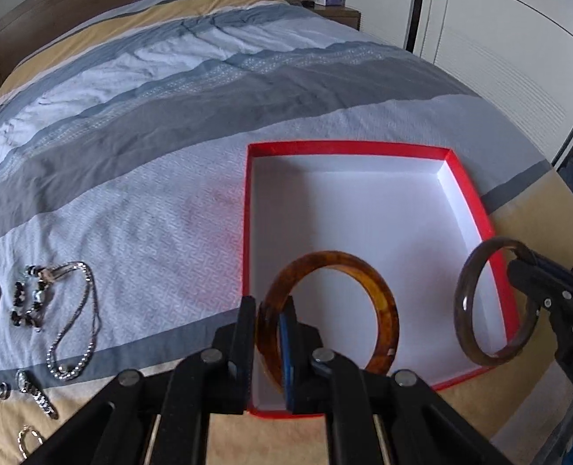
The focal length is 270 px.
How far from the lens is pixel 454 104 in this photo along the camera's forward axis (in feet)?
1.125

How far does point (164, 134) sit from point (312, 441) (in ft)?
1.113

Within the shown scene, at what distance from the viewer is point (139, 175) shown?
0.251 meters

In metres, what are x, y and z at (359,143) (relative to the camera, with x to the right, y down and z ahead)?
(0.067, -0.080, 0.229)

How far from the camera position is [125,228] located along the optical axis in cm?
21.8

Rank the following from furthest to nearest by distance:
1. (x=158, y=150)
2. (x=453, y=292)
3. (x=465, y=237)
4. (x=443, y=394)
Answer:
(x=158, y=150) → (x=465, y=237) → (x=453, y=292) → (x=443, y=394)

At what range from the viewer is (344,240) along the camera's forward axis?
215 millimetres

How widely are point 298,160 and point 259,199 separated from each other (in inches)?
2.00

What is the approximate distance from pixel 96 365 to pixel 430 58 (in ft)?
5.070

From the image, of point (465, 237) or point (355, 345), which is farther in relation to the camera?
point (465, 237)

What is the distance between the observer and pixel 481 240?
193 mm

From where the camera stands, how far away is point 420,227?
0.729 feet

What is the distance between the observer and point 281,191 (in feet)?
0.774

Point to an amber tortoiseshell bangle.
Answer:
[328,315]

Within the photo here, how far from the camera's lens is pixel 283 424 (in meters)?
0.142

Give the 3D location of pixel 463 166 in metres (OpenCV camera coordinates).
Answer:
(0.211, -0.078, 0.263)

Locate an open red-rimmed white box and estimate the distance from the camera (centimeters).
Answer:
(464, 184), 21.4 centimeters

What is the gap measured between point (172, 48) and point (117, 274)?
586 millimetres

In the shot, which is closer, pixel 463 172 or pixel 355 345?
pixel 355 345
